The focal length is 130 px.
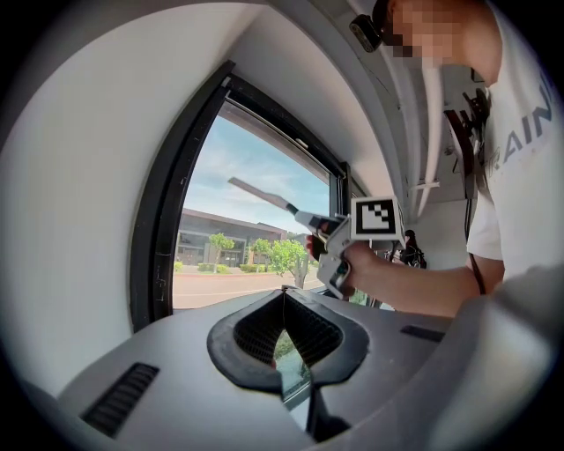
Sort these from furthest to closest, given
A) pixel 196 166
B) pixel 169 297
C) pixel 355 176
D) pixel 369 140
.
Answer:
pixel 355 176
pixel 369 140
pixel 196 166
pixel 169 297

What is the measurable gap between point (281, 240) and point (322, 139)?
64.3 cm

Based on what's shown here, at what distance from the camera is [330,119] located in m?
0.554

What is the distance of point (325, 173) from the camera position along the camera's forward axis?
0.873 m

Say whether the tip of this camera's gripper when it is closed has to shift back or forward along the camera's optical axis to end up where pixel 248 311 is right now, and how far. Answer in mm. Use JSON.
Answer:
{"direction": "back", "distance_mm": 38}

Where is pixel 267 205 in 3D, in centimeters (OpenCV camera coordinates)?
(-6.4, -8.0, 53.8)

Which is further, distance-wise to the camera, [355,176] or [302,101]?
[355,176]

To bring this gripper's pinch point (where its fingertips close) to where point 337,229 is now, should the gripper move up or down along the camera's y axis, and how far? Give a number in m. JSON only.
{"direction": "up", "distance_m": 0.047}

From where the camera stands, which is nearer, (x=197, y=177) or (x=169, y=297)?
(x=169, y=297)

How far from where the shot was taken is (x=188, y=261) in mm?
330

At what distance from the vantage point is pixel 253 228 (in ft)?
1.601

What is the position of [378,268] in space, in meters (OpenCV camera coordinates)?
(0.149, 0.067, 0.177)

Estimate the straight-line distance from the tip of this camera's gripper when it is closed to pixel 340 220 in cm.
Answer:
13.5

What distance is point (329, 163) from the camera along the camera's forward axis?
0.715 metres

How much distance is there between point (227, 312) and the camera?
0.225 ft

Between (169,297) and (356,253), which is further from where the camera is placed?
(169,297)

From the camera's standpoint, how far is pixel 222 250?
0.406m

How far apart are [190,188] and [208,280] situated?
28.5cm

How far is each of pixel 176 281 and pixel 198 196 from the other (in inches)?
10.09

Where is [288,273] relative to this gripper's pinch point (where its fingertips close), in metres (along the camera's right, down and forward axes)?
(0.017, 0.168, 0.478)

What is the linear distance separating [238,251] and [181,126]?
1.303 feet

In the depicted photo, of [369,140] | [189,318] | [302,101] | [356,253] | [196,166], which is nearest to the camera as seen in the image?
[189,318]

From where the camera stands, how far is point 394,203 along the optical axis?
0.480 ft

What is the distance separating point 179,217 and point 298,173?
58.2cm

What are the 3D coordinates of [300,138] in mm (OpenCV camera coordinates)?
(79, -401, 552)

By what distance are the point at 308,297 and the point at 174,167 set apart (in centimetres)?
34.8

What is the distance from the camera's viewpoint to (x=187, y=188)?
272 mm
